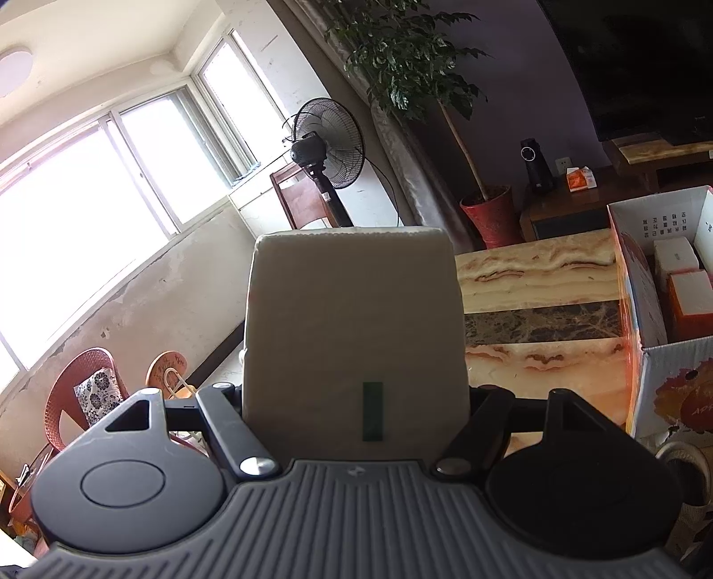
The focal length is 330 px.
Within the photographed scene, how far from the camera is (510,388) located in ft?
1.65

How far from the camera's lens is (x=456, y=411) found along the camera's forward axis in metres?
0.09

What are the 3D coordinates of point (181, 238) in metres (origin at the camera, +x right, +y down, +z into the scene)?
(-1.368, -0.401, 2.299)

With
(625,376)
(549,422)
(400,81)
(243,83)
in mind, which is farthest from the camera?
(243,83)

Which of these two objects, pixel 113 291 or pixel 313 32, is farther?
pixel 113 291

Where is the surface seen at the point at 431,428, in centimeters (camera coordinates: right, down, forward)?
(2.0, 3.8, 8.5)

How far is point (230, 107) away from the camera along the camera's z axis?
7.754 feet

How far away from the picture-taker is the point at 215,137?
258.0cm

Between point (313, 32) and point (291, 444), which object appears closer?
point (291, 444)

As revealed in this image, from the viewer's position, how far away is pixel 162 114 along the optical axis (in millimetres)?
2226

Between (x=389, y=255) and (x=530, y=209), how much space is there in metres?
1.43

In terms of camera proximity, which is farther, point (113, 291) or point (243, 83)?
point (243, 83)

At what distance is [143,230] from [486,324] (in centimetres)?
245.0

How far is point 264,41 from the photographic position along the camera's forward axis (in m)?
1.25

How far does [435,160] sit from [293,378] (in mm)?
1761

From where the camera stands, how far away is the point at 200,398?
0.09m

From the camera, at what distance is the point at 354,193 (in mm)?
1608

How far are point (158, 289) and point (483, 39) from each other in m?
2.57

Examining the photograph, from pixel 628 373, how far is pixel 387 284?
50.4 centimetres

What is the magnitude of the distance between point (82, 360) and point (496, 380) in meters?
1.84

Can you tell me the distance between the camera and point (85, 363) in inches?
49.79

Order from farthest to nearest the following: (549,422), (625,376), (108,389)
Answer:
(108,389)
(625,376)
(549,422)

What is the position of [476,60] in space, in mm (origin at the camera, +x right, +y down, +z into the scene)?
(573, -1112, 1252)
